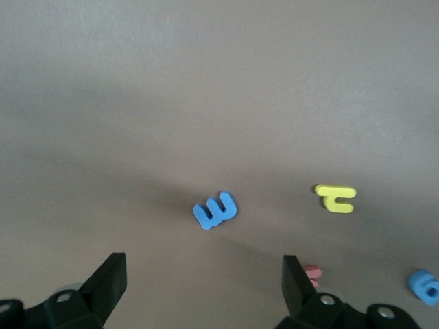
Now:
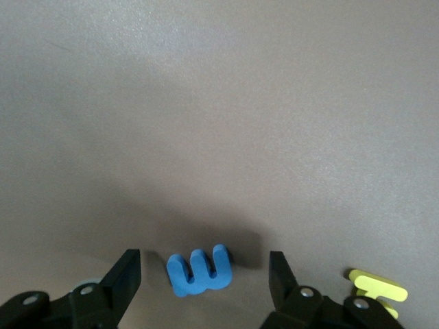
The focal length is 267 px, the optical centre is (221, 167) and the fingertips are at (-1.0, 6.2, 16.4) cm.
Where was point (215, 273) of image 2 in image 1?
[225, 209]
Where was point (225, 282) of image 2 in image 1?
[233, 213]
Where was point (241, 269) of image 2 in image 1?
[242, 201]
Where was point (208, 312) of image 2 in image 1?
[228, 236]
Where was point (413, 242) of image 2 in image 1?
[354, 156]
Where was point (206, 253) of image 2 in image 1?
[216, 198]
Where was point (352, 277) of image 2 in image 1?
[316, 190]
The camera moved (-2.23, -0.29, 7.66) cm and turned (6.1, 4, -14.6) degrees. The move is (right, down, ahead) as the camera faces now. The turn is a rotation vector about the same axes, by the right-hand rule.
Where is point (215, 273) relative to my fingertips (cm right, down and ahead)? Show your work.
Match in image 1: (225, 209)
Lens distortion: small
Corrected for the turn = (225, 209) rotated by (-6.1, -4, 14.6) degrees = (192, 236)
Parallax in y = 236 − 273 = -37 px
Pixels from centre = 236 − 167 = 69 px
Depth = (focal length × move down − pixels from centre × move ahead) ÷ parallax = (267 × (-0.29) − 69 × 7.66) ÷ (-37) = (-77.43 − 528.54) ÷ (-37) = -605.97 ÷ (-37) = 16.4 cm
Right of the camera = (x − centre x) × depth ÷ focal length = (215 − 221) × 16.4 ÷ 267 = -0.4 cm
Down from the camera = (y − centre y) × depth ÷ focal length = (273 − 167) × 16.4 ÷ 267 = 6.5 cm
Offset = (right, down, depth) − fingertips = (-0.4, 6.5, 16.4) − (-1.0, 6.2, 16.4) = (0.6, 0.3, 0.0) cm
Between the fingers? yes
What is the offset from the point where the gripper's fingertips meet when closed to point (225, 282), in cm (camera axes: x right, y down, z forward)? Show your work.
Match in image 1: (233, 213)
Lens distortion: small
Corrected for the turn = (233, 213) rotated by (-6.1, -4, 14.6) degrees = (199, 242)
Parallax in y = 242 − 282 = -40 px
Pixels from centre = 242 − 167 = 75 px
Depth = (focal length × move down − pixels from centre × move ahead) ÷ parallax = (267 × (-0.29) − 75 × 7.66) ÷ (-40) = (-77.43 − 574.5) ÷ (-40) = -651.93 ÷ (-40) = 16.3 cm
Right of the camera = (x − centre x) × depth ÷ focal length = (225 − 221) × 16.3 ÷ 267 = 0.2 cm
Down from the camera = (y − centre y) × depth ÷ focal length = (282 − 167) × 16.3 ÷ 267 = 7.0 cm
Offset = (right, down, depth) − fingertips = (0.2, 7.0, 16.3) − (-1.0, 6.2, 16.4) = (1.2, 0.8, -0.1) cm
Between the fingers? yes
